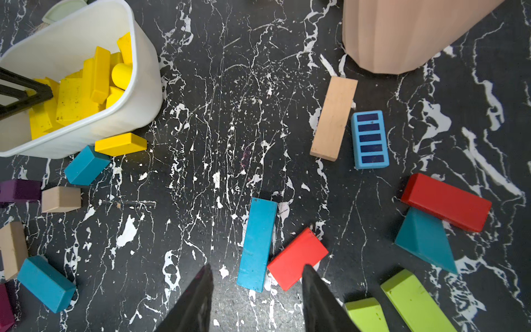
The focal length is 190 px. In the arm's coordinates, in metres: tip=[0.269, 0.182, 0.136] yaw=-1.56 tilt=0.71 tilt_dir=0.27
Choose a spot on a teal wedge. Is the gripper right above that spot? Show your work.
Teal wedge: pixel (425, 241)
Where the gripper would land: (281, 240)
Offset right in the image ≈ 0.128 m
Offset up in the image ≈ 0.007 m
Image right, in the arm's axes = (cos(yaw), sin(yaw)) = (cos(-1.56), sin(-1.56)) = (0.011, -1.000)
Image up, in the arm's axes = (-sin(yaw), cos(yaw)) = (1.000, 0.011)
Move = offset right × image right + offset up × image up = 0.128 × (0.011, -1.000) + 0.007 × (1.000, 0.011) = (0.008, -0.128) m
Target = tip + move = (0.269, 0.182) + (0.008, -0.128) = (0.277, 0.054) m
Distance to move = √(0.008² + (-0.128)²) = 0.128 m
Lined up (within 0.02 m)? 0.128 ≥ 0.02, so no
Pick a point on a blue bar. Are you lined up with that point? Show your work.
Blue bar: pixel (257, 244)
Where the gripper would land: (281, 240)
Offset right in the image ≈ -0.025 m
Offset up in the image ≈ -0.003 m
Image right, in the arm's axes = (cos(yaw), sin(yaw)) = (cos(-1.56), sin(-1.56)) = (0.011, -1.000)
Image up, in the arm's axes = (-sin(yaw), cos(yaw)) = (1.000, 0.011)
Move = offset right × image right + offset up × image up = -0.025 × (0.011, -1.000) + (-0.003) × (1.000, 0.011) = (-0.003, 0.025) m
Target = tip + move = (0.269, 0.182) + (-0.003, 0.025) = (0.266, 0.207) m
Distance to move = √((-0.003)² + 0.025²) = 0.025 m
Lined up (within 0.02 m)? 0.025 ≥ 0.02, so no
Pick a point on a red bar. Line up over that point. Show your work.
Red bar: pixel (447, 201)
Where the gripper would land: (281, 240)
Offset right in the image ≈ 0.157 m
Offset up in the image ≈ 0.039 m
Image right, in the arm's axes = (cos(yaw), sin(yaw)) = (cos(-1.56), sin(-1.56)) = (0.011, -1.000)
Image up, in the arm's axes = (-sin(yaw), cos(yaw)) = (1.000, 0.011)
Move = offset right × image right + offset up × image up = 0.157 × (0.011, -1.000) + 0.039 × (1.000, 0.011) = (0.041, -0.157) m
Target = tip + move = (0.269, 0.182) + (0.041, -0.157) = (0.310, 0.025) m
Distance to move = √(0.041² + (-0.157)²) = 0.162 m
Already lined up (within 0.02 m)? 0.162 ≥ 0.02, so no
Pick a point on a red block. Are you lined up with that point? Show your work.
Red block: pixel (295, 258)
Where the gripper would land: (281, 240)
Offset right in the image ≈ 0.016 m
Offset up in the image ≈ -0.015 m
Image right, in the arm's axes = (cos(yaw), sin(yaw)) = (cos(-1.56), sin(-1.56)) = (0.011, -1.000)
Image up, in the arm's axes = (-sin(yaw), cos(yaw)) = (1.000, 0.011)
Move = offset right × image right + offset up × image up = 0.016 × (0.011, -1.000) + (-0.015) × (1.000, 0.011) = (-0.015, -0.016) m
Target = tip + move = (0.269, 0.182) + (-0.015, -0.016) = (0.254, 0.166) m
Distance to move = √((-0.015)² + (-0.016)²) = 0.022 m
Lined up (within 0.02 m)? 0.022 ≥ 0.02, so no
